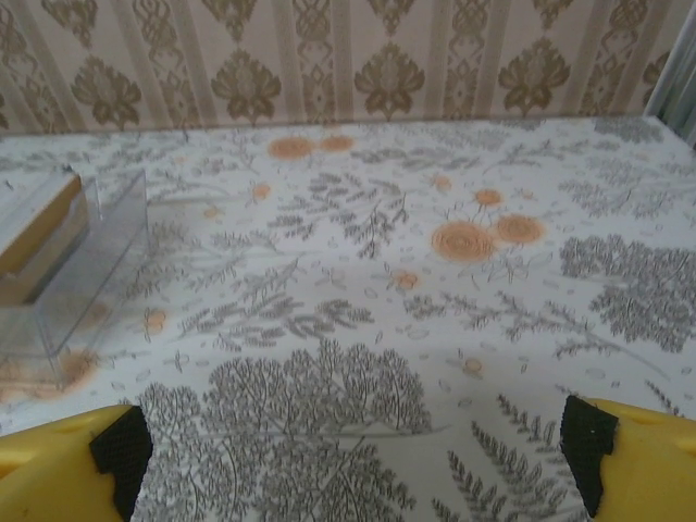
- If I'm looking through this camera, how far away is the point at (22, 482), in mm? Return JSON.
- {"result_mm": 61}
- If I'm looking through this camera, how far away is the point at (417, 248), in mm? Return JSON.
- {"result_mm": 276}
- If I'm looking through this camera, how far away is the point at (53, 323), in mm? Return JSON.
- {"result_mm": 185}
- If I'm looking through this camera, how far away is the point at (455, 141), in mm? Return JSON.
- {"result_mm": 372}
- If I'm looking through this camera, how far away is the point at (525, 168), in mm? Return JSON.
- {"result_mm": 340}
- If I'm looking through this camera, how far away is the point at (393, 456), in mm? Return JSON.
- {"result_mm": 182}
